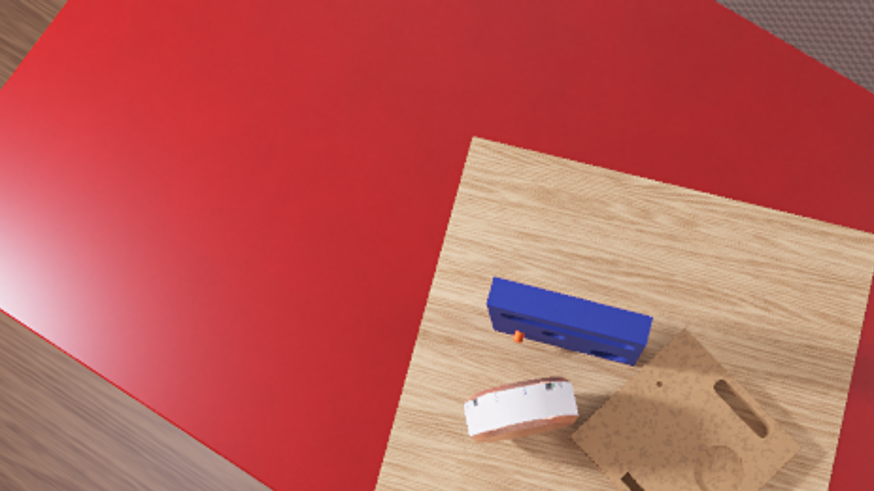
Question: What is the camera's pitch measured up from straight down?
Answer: 15 deg.

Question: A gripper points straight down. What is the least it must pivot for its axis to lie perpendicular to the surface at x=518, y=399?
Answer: 1 deg.

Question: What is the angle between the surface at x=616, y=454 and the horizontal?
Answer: 0 deg.

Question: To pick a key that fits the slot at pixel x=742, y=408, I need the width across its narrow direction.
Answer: 13 millimeters.

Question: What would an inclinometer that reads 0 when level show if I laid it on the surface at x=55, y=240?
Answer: 0 deg.

